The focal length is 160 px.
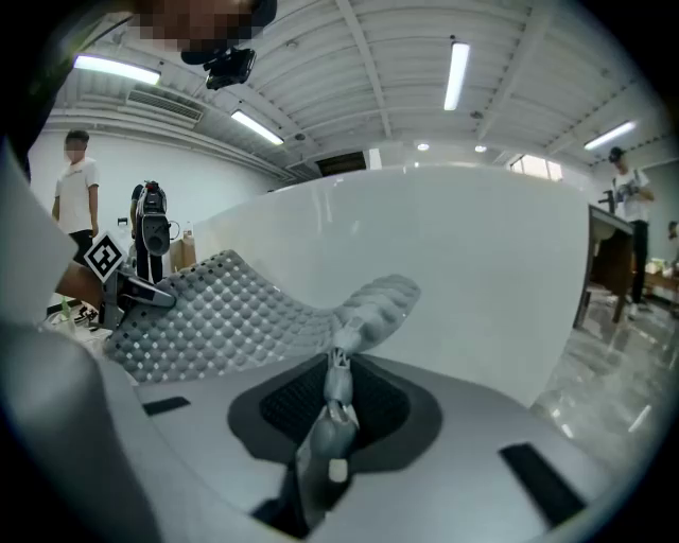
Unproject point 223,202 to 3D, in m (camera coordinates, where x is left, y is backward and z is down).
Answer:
(2.465, -2.725, -1.399)

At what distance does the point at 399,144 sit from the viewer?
8.389 feet

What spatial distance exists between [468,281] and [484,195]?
0.221 metres

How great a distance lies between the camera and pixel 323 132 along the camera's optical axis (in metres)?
2.614

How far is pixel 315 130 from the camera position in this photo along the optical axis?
8.402 feet

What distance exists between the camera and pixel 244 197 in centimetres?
315.9

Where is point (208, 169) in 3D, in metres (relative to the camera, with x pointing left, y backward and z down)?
(2.629, -2.282, -1.974)

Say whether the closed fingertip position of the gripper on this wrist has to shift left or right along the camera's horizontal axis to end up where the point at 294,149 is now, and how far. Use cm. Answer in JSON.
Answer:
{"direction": "left", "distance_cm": 107.2}

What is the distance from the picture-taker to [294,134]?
7.616 feet

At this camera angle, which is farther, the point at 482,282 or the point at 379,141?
the point at 379,141

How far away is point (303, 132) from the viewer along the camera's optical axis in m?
2.358

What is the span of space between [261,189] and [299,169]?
1.112m

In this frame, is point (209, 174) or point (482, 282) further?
point (209, 174)

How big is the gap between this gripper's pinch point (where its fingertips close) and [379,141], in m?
3.680

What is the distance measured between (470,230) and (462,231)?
0.023 meters

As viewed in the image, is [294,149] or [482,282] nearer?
[482,282]

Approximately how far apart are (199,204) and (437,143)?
466.8cm

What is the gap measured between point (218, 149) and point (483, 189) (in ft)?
12.253

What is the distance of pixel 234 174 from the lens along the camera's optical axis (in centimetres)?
282.4

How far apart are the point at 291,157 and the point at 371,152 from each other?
1.892 meters

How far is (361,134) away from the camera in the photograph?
8.820 ft

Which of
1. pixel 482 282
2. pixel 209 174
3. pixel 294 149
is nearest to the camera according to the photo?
pixel 482 282

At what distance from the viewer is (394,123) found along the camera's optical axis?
228.7 cm

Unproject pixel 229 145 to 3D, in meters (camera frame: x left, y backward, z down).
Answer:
(2.108, -2.174, -2.319)

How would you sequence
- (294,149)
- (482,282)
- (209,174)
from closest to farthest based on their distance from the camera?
(482,282) < (209,174) < (294,149)

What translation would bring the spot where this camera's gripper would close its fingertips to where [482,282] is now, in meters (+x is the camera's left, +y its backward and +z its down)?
(-0.368, -0.228, -0.019)
